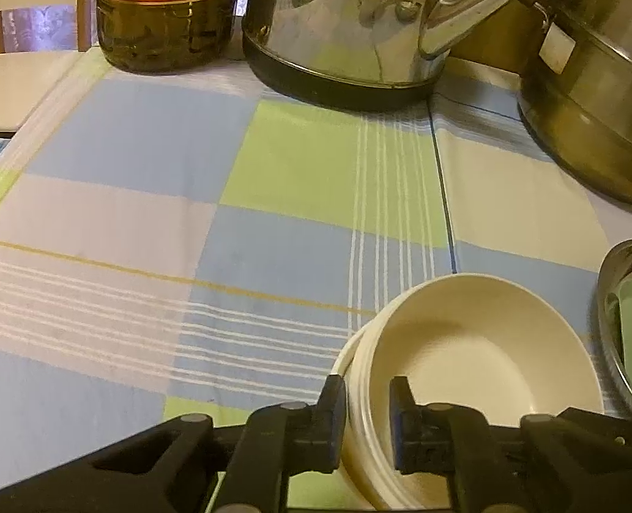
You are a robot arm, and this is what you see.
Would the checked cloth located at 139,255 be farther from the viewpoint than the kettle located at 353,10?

no

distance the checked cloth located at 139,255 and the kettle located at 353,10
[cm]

27.3 centimetres

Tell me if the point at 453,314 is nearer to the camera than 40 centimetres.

yes

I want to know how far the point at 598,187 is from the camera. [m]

0.412 metres

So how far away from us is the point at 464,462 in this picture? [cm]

7.4 centimetres

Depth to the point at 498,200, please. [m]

0.380 metres

